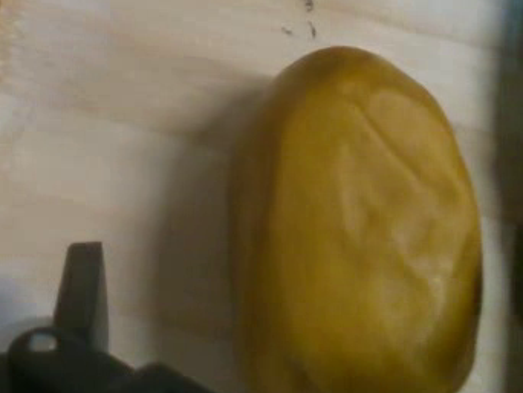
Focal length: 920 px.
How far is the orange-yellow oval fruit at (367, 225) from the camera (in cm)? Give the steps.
Real size ~ 5.5 cm
Edges: (233, 233), (478, 219)
Size in the image = sqrt((478 - 233)**2 + (233 - 219)**2) = 245 px
Distance = focal length * real size / size in the image = 920 * 5.5 / 245 = 20.7 cm
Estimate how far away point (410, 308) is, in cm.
19.8
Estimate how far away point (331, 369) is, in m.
0.195
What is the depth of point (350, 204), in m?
0.209
